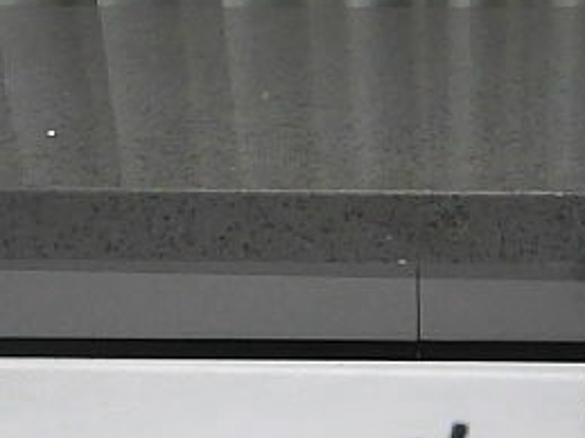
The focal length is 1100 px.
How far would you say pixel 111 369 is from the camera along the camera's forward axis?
0.620 m

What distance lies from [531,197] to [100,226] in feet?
0.744

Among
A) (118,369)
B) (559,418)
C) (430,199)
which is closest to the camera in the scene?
(559,418)

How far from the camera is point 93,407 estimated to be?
578mm

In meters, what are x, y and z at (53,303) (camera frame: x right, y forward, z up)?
(-0.129, 0.627, -0.047)

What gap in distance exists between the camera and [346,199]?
573 millimetres

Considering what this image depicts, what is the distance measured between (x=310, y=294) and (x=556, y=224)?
0.138 meters

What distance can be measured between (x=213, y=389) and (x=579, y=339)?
199mm

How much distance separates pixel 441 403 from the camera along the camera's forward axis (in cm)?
55.4

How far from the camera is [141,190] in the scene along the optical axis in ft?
1.943

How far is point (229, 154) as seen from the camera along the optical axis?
64.6 centimetres

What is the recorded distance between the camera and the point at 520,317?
589 millimetres

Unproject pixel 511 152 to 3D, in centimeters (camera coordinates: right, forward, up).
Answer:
(12.5, 62.7, 3.9)

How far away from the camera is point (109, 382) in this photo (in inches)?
23.71

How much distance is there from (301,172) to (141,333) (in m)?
0.127

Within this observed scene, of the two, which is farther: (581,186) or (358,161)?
(358,161)

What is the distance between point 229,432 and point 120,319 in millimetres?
114

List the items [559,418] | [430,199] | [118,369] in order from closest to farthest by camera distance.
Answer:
1. [559,418]
2. [430,199]
3. [118,369]

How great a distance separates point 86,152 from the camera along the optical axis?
0.664 m

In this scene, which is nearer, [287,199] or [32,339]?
[287,199]

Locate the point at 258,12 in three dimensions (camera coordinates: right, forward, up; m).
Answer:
(-0.033, 1.171, 0.212)

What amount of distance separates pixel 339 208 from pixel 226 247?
0.214 ft

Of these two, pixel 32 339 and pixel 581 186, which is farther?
pixel 32 339
